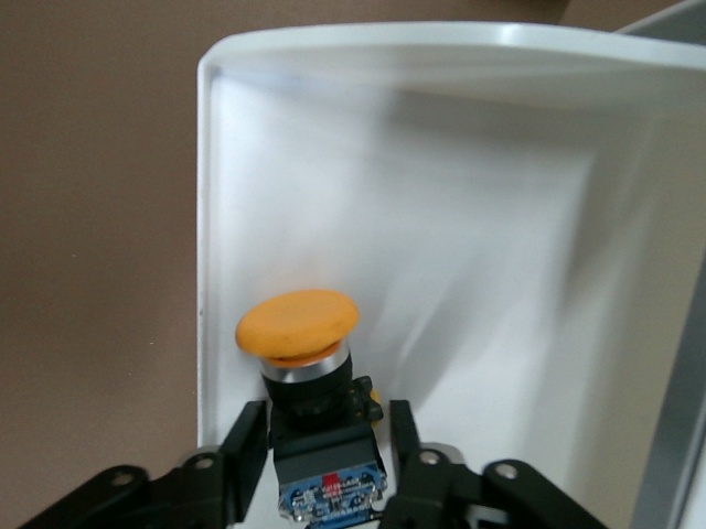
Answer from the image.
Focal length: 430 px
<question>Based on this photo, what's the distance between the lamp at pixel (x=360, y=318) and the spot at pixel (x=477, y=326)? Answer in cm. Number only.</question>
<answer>No lamp visible</answer>
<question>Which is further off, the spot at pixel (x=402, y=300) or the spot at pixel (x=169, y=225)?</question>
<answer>spot at pixel (x=169, y=225)</answer>
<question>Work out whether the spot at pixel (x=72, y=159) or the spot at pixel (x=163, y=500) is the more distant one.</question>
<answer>spot at pixel (x=72, y=159)</answer>
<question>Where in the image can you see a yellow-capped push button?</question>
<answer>(x=300, y=331)</answer>
